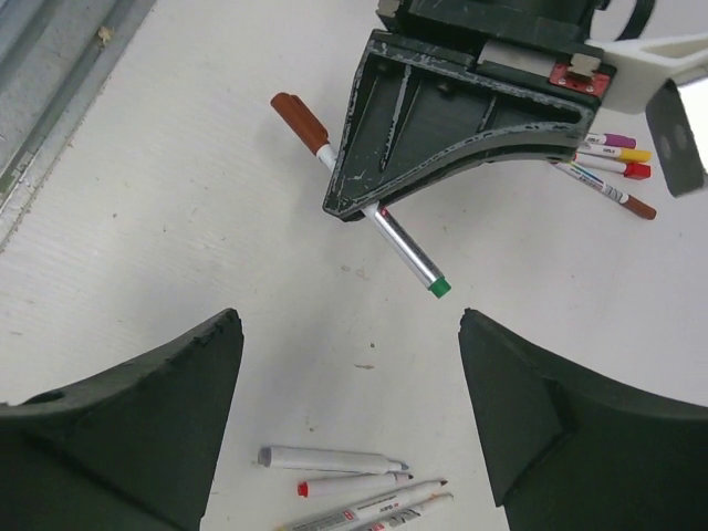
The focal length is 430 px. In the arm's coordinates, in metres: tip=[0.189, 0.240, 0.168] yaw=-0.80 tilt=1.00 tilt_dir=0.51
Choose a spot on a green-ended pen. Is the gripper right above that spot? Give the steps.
Green-ended pen: pixel (299, 116)
Where the gripper would land: (269, 307)
Error right in the image ≈ 0.001 m
Error up in the image ≈ 0.104 m
Image right, in the arm's axes = (cos(yaw), sin(yaw)) = (cos(-0.80), sin(-0.80)) = (0.697, -0.717)
Image up, in the arm's axes = (-sin(yaw), cos(yaw)) = (0.717, 0.697)
Move = error right × image right + error up × image up = 0.001 × (0.697, -0.717) + 0.104 × (0.717, 0.697) = (0.075, 0.072) m
New position = tip + move = (0.189, 0.240) + (0.075, 0.072) = (0.264, 0.312) m
Distance to move = √(0.075² + 0.072²) = 0.104 m
Lined up (within 0.02 m)? 0.104 ≥ 0.02, so no
